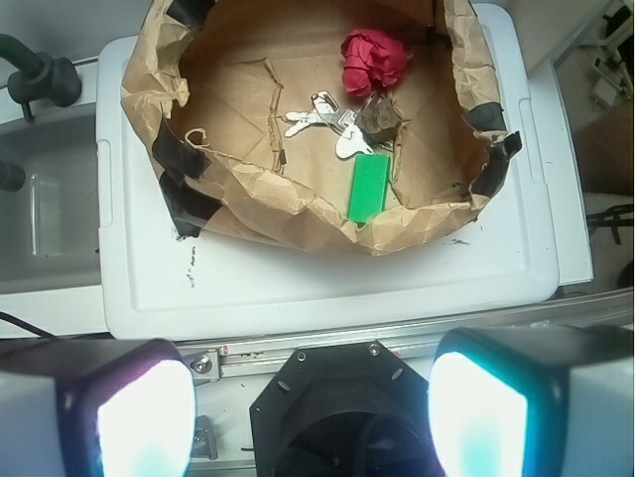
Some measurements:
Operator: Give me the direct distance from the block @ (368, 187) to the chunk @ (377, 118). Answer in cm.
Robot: 5.6 cm
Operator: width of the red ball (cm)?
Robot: 5.5 cm
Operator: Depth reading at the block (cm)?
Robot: 27.7 cm
